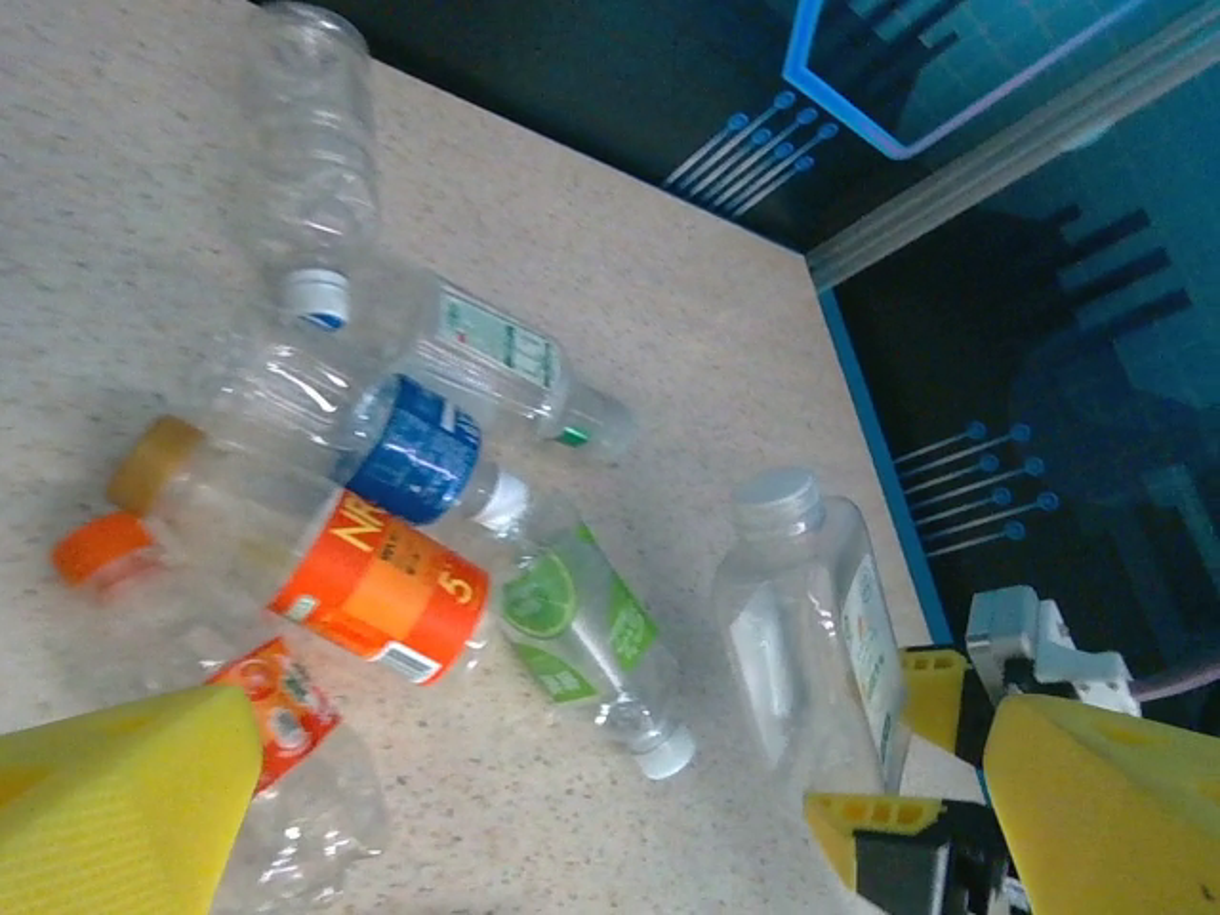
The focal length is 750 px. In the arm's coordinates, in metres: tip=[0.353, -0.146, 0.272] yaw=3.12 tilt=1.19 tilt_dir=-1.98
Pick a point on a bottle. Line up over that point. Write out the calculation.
Bottle: at (803, 618)
Going straight down, the gripper lands at: (115, 839)
Offset right in the image ≈ 0.202 m
Offset up in the image ≈ 0.091 m
Image right, in the arm's axes = (cos(yaw), sin(yaw)) = (cos(3.12), sin(3.12)) = (-1.000, 0.022)
Image up, in the arm's axes = (-sin(yaw), cos(yaw)) = (-0.022, -1.000)
Move = offset right · image right + offset up · image up = 0.202 · (-1.000, 0.022) + 0.091 · (-0.022, -1.000) = (-0.204, -0.087) m
Target = tip + move = (0.353, -0.146) + (-0.204, -0.087) = (0.149, -0.233) m
Distance to move = √((-0.204)² + (-0.087)²) = 0.222 m
Lined up before the move (within 0.02 m)? 0.222 ≥ 0.02, so no
